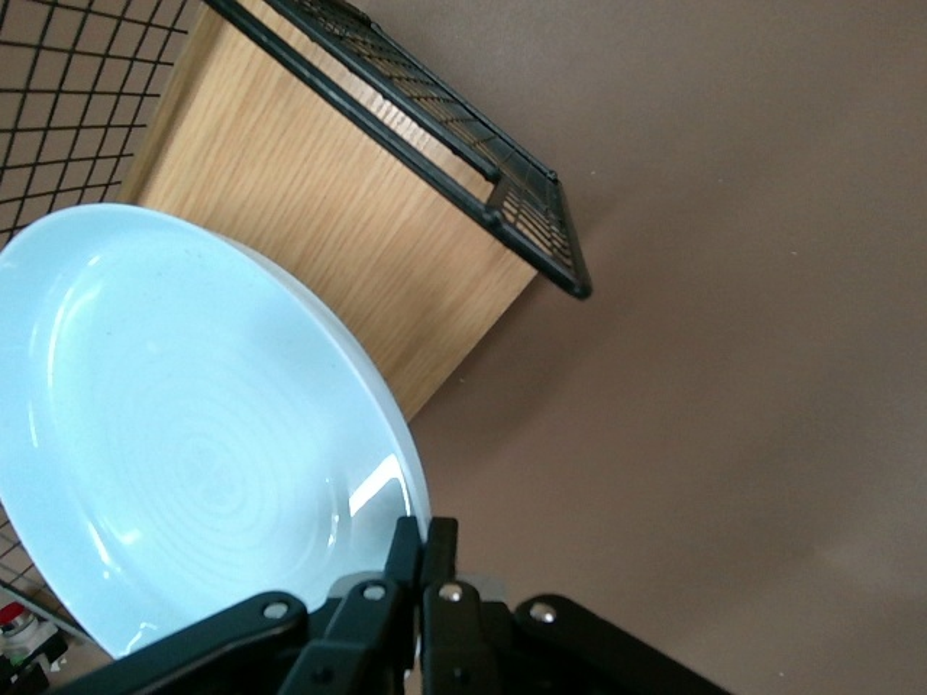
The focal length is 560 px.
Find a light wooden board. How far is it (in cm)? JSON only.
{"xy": [249, 158], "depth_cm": 21.7}
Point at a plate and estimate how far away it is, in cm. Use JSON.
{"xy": [207, 449], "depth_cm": 19.4}
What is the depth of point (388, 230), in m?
0.222
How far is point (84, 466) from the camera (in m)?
0.210
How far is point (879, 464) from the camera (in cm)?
40.6
